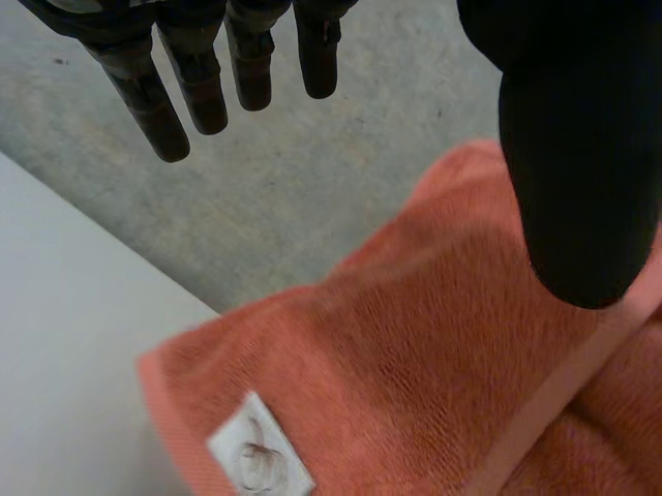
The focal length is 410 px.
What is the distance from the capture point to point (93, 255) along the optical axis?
0.446 metres

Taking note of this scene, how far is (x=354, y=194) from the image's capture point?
0.497 meters

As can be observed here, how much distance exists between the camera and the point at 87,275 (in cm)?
42.9

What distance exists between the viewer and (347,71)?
471 millimetres

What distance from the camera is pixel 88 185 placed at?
472 mm

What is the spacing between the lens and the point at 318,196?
494mm

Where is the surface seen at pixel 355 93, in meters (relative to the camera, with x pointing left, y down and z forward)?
(-0.027, -0.186, 0.477)

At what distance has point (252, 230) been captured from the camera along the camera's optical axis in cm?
49.5

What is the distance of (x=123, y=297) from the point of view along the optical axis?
17.22 inches

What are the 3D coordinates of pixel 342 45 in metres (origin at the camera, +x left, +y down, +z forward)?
(-0.012, -0.237, 0.466)

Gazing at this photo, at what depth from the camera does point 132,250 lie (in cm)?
47.9

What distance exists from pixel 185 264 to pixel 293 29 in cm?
30.2

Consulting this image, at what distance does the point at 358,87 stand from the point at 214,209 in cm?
22.3

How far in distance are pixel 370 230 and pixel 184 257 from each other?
0.231m

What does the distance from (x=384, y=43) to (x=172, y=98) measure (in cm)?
25.2

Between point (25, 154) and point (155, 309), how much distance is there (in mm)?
234

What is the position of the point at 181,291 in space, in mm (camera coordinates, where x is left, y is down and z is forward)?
(180, 48, 484)

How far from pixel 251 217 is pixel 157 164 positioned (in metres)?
0.124
